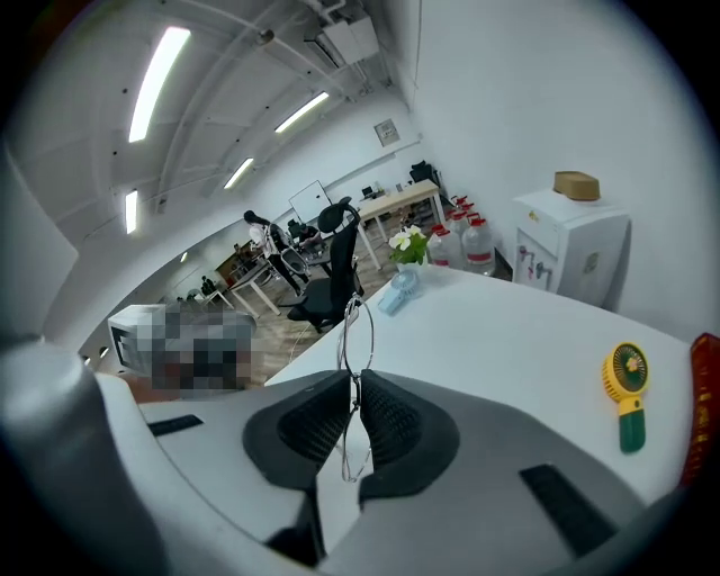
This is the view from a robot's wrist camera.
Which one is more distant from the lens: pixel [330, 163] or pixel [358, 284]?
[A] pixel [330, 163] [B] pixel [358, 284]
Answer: A
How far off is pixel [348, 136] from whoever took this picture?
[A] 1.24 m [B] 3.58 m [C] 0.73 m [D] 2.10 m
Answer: B
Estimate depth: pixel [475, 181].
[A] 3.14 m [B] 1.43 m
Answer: B
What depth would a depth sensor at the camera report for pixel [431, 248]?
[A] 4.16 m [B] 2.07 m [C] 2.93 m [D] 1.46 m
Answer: D
